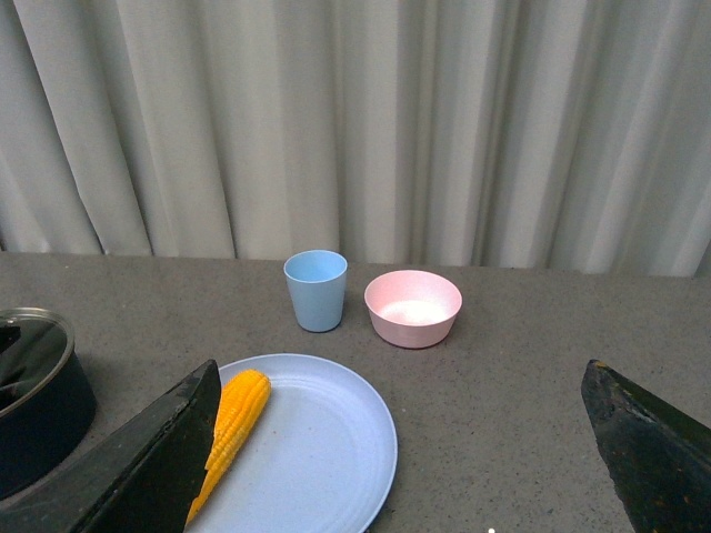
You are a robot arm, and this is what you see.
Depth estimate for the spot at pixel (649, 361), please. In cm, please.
around 50.0 cm
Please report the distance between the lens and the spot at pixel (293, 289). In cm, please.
around 52.3 cm
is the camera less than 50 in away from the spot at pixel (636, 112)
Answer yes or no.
yes
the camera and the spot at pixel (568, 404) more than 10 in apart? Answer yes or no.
yes
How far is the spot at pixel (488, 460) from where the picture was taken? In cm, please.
around 39.3 cm
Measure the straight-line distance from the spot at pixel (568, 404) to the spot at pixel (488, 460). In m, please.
around 0.116 m
